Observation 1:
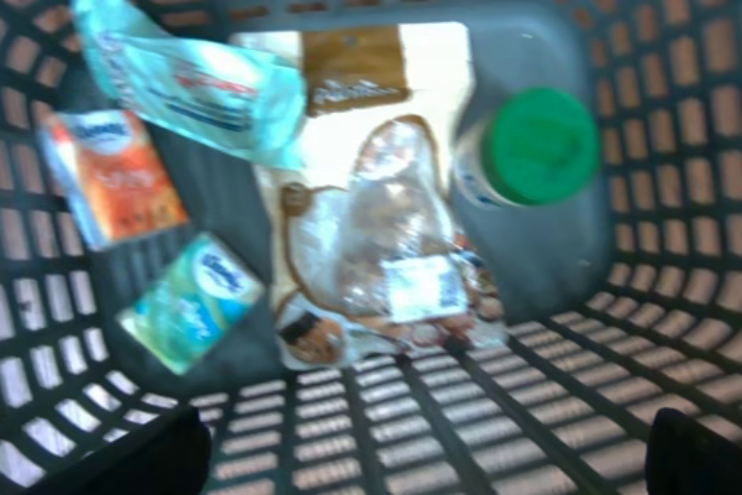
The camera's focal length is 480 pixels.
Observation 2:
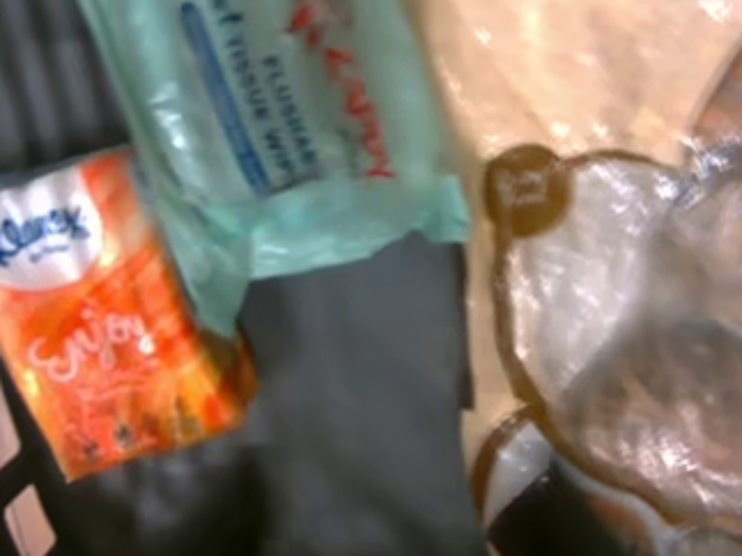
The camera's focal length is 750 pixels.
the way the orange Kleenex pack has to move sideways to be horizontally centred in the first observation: right.
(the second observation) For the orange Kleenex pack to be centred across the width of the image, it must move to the right.
